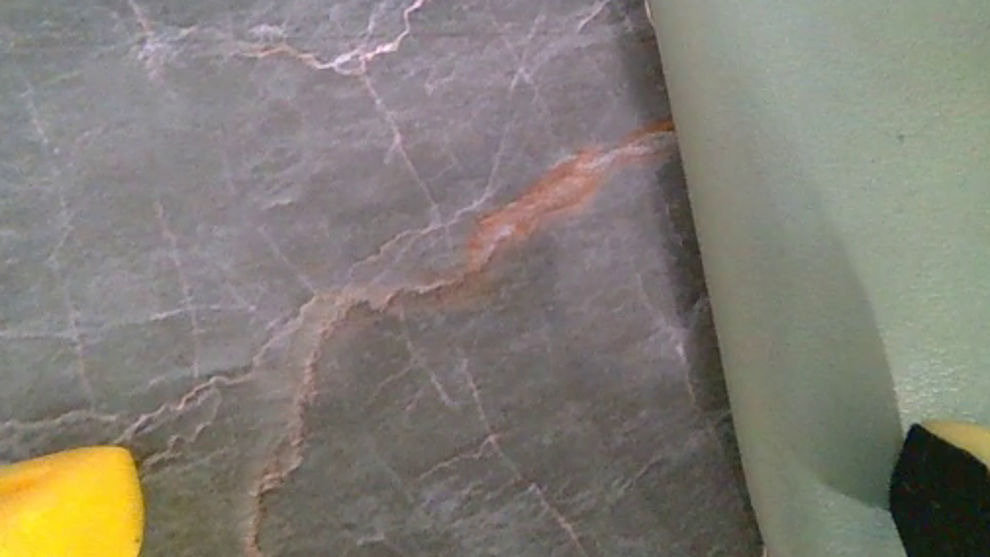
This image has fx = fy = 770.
Relative to the end effector, the card holder at (869, 101) falls on the right.
In the gripper frame, the vertical correction needed to align with the card holder at (869, 101) is 4 cm up.
